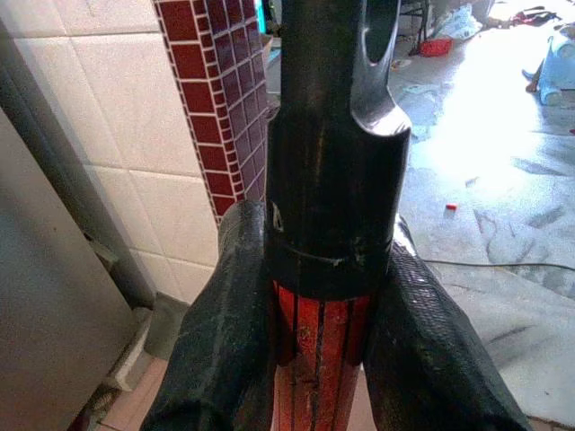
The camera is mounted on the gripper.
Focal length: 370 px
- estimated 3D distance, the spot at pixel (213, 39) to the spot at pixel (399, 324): 18.4 in
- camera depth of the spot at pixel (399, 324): 2.4 in
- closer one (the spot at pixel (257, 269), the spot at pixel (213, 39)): the spot at pixel (257, 269)
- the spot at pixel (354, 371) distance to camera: 3.2 in
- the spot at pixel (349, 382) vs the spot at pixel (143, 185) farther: the spot at pixel (143, 185)
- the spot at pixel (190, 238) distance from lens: 28.2 in
